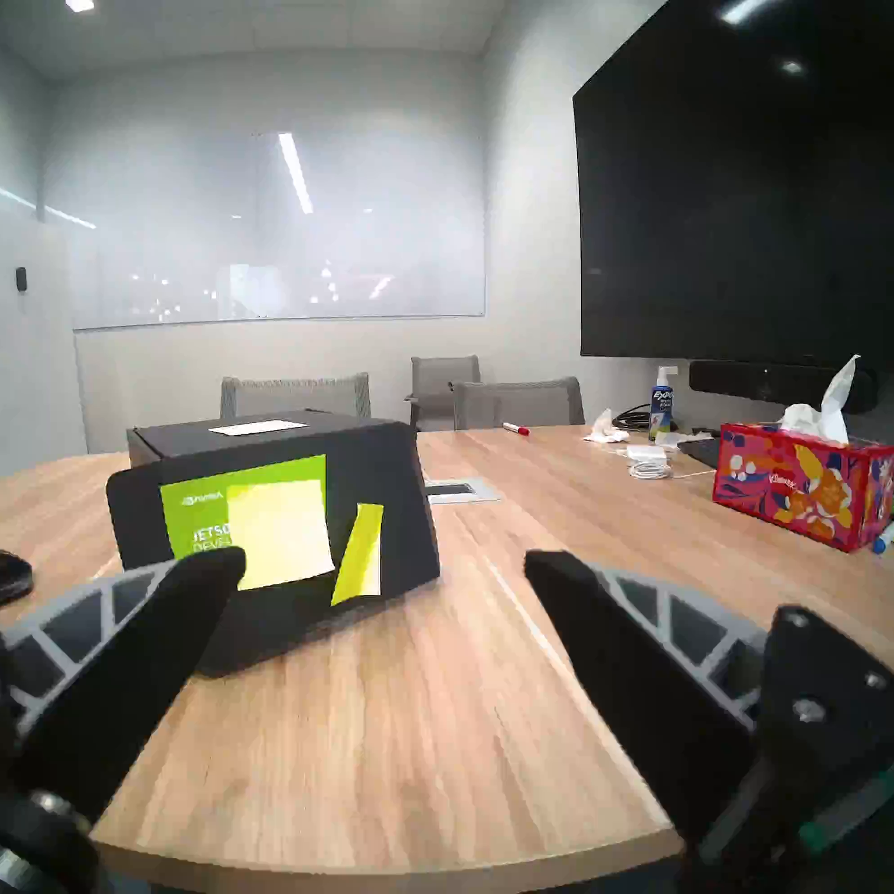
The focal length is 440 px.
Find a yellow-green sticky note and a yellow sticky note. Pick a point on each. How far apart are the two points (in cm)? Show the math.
Yellow-green sticky note: at (358, 578), depth ≈ 35.9 cm
Yellow sticky note: at (278, 526), depth ≈ 32.9 cm
Difference in the image plane ≈ 7.8 cm
Depth difference = 35.9 − 32.9 = 3.0 cm
Distance = √(difference in the image plane² + depth difference²) = √(7.8² + 3.0²) = 8.4 cm
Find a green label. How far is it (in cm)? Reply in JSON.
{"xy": [194, 504], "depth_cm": 30.2}
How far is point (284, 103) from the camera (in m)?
2.618
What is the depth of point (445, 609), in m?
0.382
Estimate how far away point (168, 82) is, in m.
2.516
